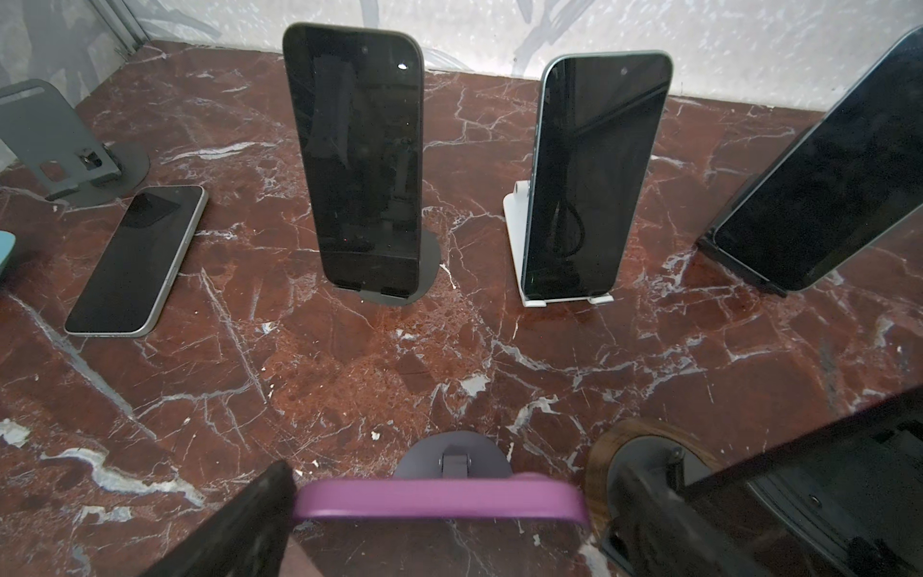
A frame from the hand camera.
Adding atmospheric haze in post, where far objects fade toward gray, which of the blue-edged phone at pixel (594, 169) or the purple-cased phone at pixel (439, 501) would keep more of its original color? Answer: the purple-cased phone
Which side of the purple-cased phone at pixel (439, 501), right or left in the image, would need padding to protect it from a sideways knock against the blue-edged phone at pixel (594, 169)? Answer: right
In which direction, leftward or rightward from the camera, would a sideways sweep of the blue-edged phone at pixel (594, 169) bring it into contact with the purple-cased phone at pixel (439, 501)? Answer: leftward
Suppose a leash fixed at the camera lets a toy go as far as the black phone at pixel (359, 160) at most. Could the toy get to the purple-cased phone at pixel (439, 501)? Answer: yes
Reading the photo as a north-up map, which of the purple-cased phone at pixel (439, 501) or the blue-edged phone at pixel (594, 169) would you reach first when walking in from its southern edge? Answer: the purple-cased phone
